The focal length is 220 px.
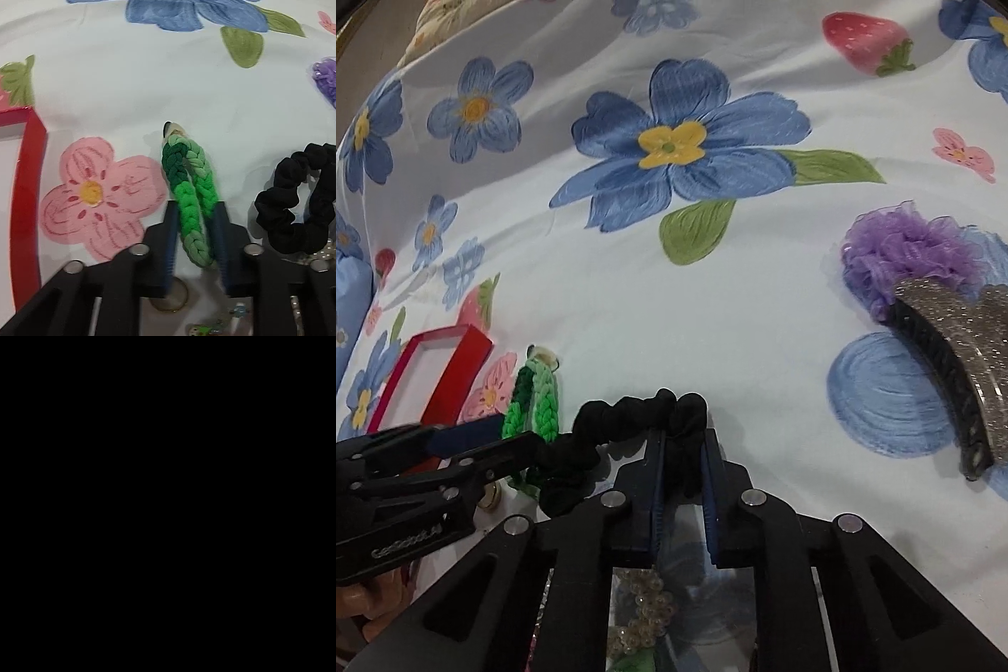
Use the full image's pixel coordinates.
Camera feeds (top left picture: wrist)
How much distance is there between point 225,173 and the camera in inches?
5.40

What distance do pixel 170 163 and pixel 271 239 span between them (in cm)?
7.3

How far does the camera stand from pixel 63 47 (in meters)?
0.162

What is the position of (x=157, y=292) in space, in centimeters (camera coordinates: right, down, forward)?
(-0.5, 4.5, 7.0)

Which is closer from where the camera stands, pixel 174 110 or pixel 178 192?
pixel 178 192

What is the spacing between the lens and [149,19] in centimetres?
18.6

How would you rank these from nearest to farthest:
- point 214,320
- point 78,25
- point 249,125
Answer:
1. point 214,320
2. point 249,125
3. point 78,25

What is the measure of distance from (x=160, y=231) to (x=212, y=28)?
0.199 m

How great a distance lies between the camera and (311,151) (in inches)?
5.12

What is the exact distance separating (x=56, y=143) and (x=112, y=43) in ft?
0.333

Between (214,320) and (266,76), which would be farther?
(266,76)

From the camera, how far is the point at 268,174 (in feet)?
0.458

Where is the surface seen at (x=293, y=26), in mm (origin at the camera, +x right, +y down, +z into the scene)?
(179, -208, 233)

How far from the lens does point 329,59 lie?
0.594ft

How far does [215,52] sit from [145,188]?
0.446 ft

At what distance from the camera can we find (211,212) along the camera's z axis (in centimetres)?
11.2

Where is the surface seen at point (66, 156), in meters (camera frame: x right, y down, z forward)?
(-0.069, -0.007, 0.136)

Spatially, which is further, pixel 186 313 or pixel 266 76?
pixel 266 76

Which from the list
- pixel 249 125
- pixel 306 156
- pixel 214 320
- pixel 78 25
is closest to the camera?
pixel 214 320

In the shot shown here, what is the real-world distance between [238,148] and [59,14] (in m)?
0.232

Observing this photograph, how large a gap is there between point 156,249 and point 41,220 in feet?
0.270

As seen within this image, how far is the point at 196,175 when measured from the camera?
123mm

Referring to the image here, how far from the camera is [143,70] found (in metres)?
0.160
